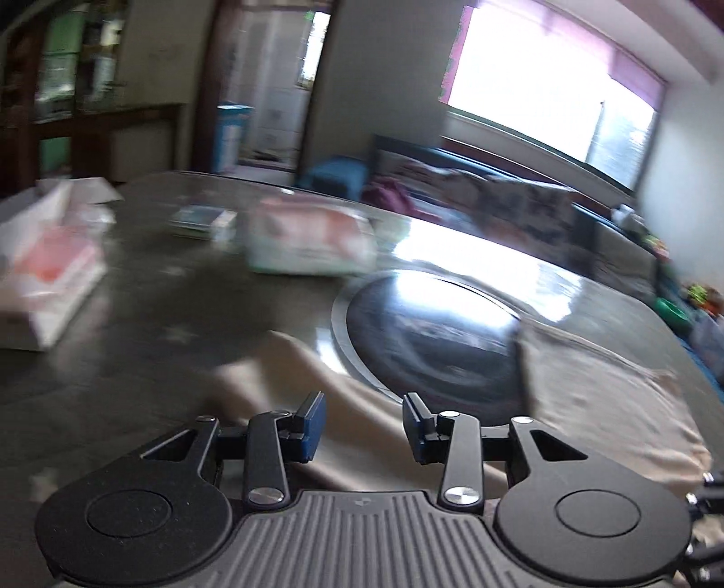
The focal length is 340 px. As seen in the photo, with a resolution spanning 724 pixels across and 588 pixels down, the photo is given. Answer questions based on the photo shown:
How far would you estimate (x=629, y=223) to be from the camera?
1.82 meters

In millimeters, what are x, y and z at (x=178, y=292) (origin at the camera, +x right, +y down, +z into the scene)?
(-175, -24, 282)

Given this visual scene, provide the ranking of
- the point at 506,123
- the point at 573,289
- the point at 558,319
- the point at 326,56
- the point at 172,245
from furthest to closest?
the point at 506,123
the point at 326,56
the point at 573,289
the point at 558,319
the point at 172,245

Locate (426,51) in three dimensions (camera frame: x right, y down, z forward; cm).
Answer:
(37.2, -156.7, 148.4)

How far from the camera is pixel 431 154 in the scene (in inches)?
69.09

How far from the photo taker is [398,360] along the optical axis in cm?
28.1

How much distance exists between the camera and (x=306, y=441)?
10.0 cm

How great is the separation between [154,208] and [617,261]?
8.125ft

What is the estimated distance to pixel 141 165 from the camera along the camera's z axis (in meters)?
1.83

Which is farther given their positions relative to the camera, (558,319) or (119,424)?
(558,319)

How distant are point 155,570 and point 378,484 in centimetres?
15.5

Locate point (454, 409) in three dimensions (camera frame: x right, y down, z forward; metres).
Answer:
(0.071, 0.071, 0.247)

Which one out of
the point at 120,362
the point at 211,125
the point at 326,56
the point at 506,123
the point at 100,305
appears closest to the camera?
the point at 120,362

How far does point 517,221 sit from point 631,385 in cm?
168.0

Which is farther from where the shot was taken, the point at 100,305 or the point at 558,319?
the point at 558,319

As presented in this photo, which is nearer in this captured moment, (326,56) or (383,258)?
(383,258)

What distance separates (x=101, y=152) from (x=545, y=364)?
9.239 feet

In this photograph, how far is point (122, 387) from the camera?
18.3 centimetres

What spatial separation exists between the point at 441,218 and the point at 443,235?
3.601ft

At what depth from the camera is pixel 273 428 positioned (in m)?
0.09

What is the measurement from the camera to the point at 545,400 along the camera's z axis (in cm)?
26.5

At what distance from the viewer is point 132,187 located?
47.7 centimetres

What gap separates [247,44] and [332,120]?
100.92 inches
